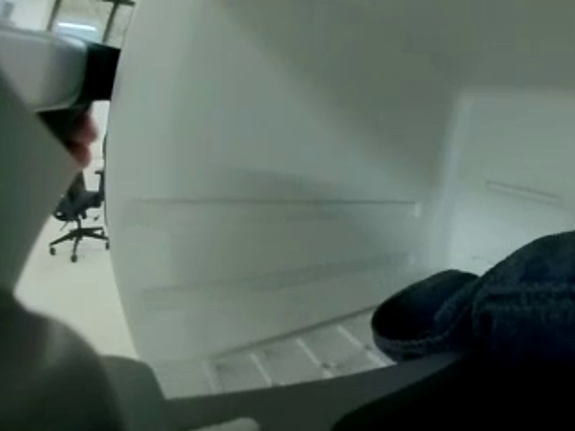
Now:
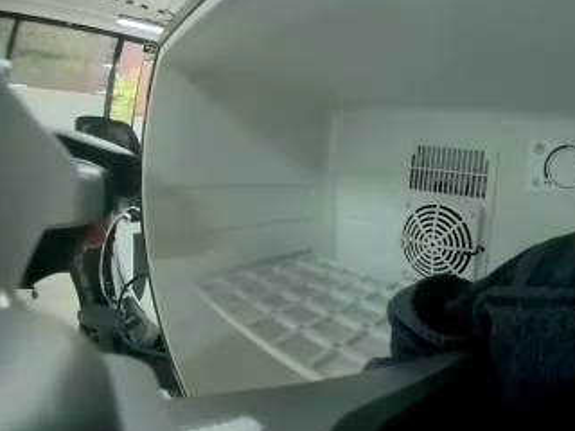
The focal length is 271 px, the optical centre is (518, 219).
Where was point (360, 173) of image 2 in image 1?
[500, 192]
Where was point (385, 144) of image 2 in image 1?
[554, 151]
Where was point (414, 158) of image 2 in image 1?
out of view
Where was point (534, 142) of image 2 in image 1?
out of view
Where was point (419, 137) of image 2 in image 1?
out of view
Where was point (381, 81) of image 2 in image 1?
out of view
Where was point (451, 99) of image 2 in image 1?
out of view
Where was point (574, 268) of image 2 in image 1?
on the gripper
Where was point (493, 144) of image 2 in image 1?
out of view
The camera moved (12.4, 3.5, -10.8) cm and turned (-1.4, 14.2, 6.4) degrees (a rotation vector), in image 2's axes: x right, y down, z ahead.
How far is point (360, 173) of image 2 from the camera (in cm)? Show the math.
In image 1: (500, 192)
Lens distortion: too large to triangulate
Depth: about 29.3 cm
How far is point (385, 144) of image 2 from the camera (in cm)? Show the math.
In image 1: (554, 151)
Lens distortion: too large to triangulate
Depth: about 28.2 cm
